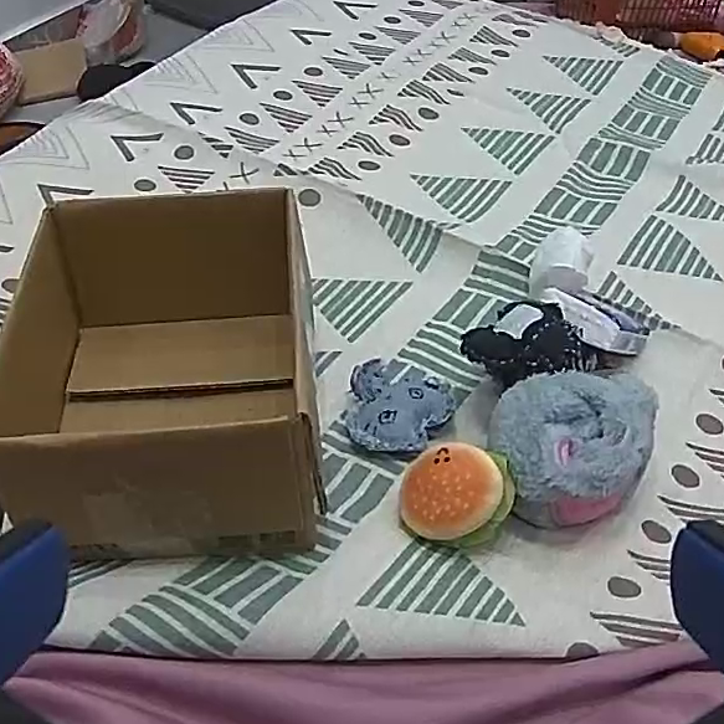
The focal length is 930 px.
Query: Using the camera axes x right, y up, z backward, what are the x, y, z coordinates of the burger in millimeters?
Result: (38, -88, -429)
